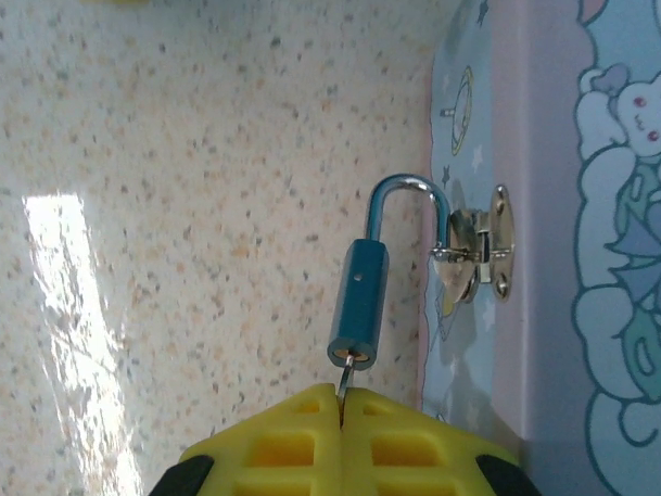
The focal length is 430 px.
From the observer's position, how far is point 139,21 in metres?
0.15

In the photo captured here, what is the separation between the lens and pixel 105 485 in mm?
129

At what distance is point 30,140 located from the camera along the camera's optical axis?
143 millimetres

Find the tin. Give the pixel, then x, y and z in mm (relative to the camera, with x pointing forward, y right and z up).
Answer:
[553, 117], at (75, 40, 23)

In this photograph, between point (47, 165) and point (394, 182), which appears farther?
point (47, 165)

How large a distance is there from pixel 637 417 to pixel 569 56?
2.49 inches

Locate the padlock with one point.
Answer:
[359,302]

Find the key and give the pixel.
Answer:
(344,376)

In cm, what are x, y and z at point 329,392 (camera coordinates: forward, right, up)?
(8.7, 0.0, -3.0)

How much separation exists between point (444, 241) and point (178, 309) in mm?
88

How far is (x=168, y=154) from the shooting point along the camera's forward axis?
0.478ft

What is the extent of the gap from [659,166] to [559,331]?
0.04 meters

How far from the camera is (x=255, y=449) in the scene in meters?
0.07

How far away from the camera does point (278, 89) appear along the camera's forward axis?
15.2cm

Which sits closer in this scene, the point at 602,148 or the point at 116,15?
the point at 602,148

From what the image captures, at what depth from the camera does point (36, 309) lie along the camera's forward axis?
0.444 feet

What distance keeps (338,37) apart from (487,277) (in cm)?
11.3

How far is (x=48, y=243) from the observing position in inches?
5.46

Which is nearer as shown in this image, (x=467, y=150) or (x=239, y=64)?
(x=467, y=150)

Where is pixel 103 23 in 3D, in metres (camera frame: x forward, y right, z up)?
(0.151, -0.081, 0.080)

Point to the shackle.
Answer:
(406, 185)
